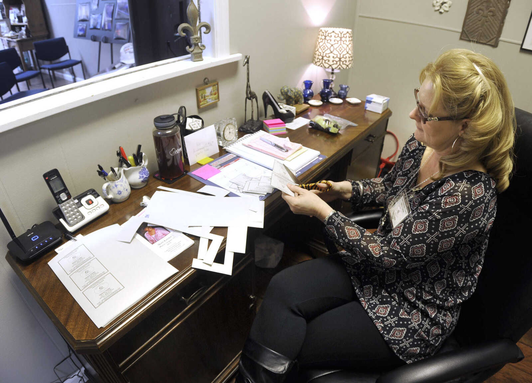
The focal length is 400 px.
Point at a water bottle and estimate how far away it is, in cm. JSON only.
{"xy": [168, 146], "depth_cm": 112.7}
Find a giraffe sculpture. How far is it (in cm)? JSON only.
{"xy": [249, 92], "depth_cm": 143.6}
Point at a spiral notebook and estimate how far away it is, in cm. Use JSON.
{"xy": [267, 157], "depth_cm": 129.2}
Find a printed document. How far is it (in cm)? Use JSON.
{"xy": [108, 273], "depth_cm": 88.8}
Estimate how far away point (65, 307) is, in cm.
83.1
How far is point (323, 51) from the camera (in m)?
1.78
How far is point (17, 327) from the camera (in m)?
1.10
